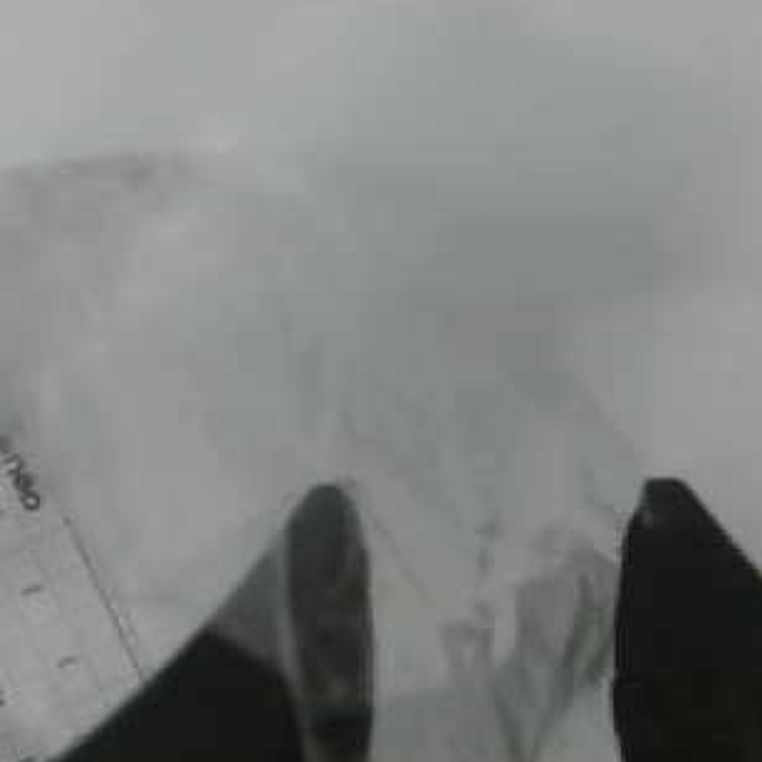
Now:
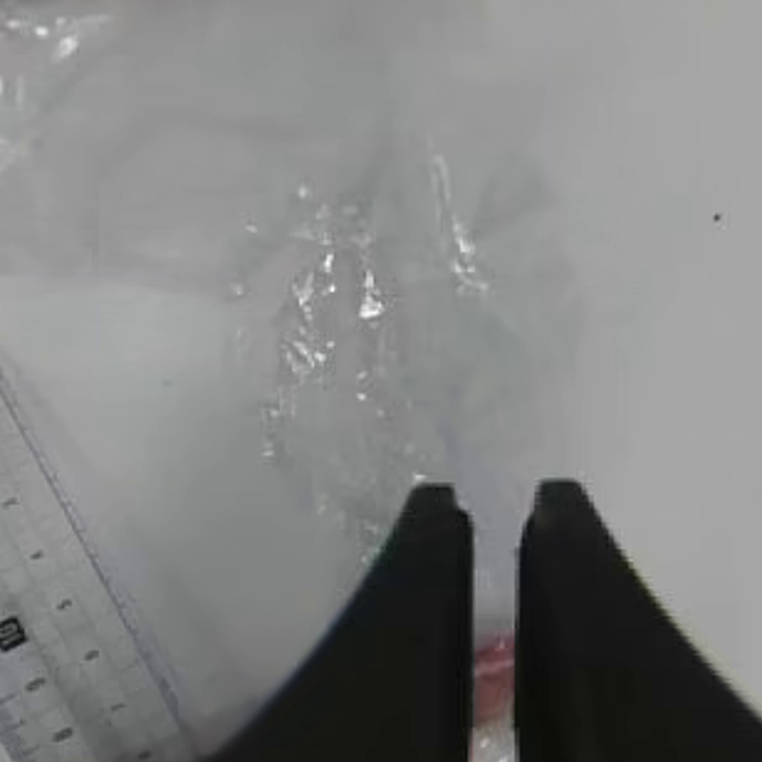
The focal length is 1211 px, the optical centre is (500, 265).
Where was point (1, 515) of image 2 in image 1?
[56, 671]
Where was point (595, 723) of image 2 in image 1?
on the gripper
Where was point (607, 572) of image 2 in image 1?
on the gripper
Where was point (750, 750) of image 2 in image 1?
on the gripper
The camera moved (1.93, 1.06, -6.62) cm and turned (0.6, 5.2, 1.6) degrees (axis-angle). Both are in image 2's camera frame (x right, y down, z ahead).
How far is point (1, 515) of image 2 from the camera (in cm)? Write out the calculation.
In image 1: (56, 671)
Lens distortion: small
Without the rotation = (56, 671) rotated by (-0.6, -5.2, -1.6) degrees = (-63, 715)
Shift in y = 715 − 515 = 200 px
Pixels from centre = 715 − 265 = 450 px
Depth = (focal length × move down − pixels from centre × move ahead) ÷ shift = (1211 × 1.06 − 450 × (-6.62)) ÷ 200 = (1283.66 − (-2979)) ÷ 200 = 4262.66 ÷ 200 = 21.3 cm
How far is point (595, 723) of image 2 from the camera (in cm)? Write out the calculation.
In image 1: it moves with the camera, so can't triangulate
Estimated depth ≈ 7.7 cm
